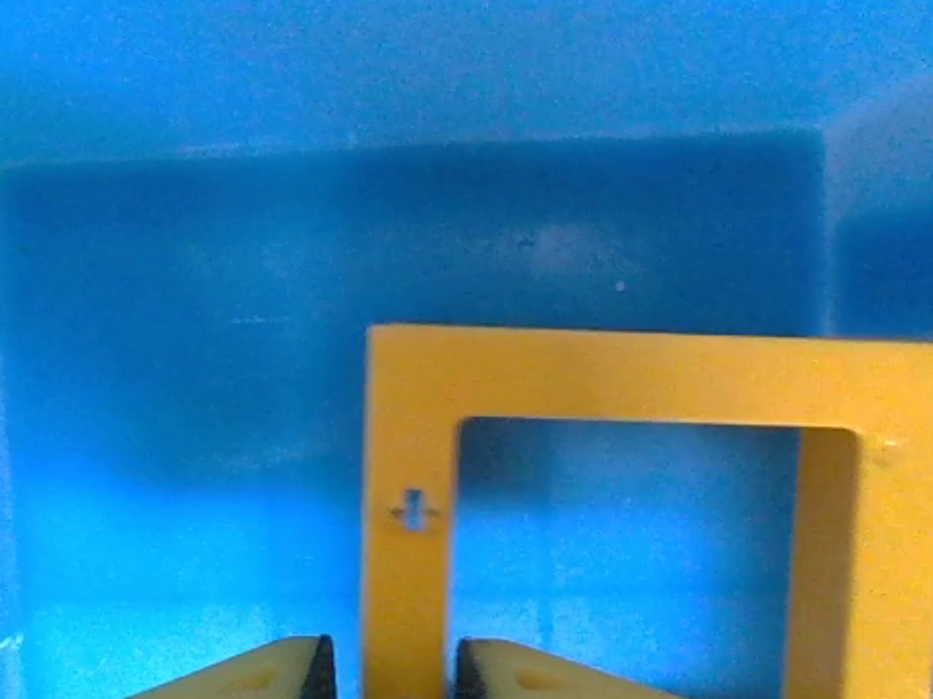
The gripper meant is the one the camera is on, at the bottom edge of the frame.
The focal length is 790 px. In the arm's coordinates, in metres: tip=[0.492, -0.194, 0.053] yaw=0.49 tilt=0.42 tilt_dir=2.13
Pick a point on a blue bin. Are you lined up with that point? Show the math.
Blue bin: at (131, 405)
Spot straight below the gripper: (396, 675)
Gap right in the image ≈ -0.040 m
Gap up in the image ≈ 0.031 m
Image right, in the arm's axes = (cos(yaw), sin(yaw)) = (cos(0.49), sin(0.49)) = (0.882, 0.471)
Image up, in the arm's axes = (-sin(yaw), cos(yaw)) = (-0.471, 0.882)
Move = gap right · image right + gap up · image up = -0.040 · (0.882, 0.471) + 0.031 · (-0.471, 0.882) = (-0.050, 0.009) m
Goal = tip + move = (0.492, -0.194) + (-0.050, 0.009) = (0.442, -0.185) m
Distance to move = √((-0.050)² + 0.009²) = 0.051 m
Lined up (within 0.02 m)? 0.051 ≥ 0.02, so no
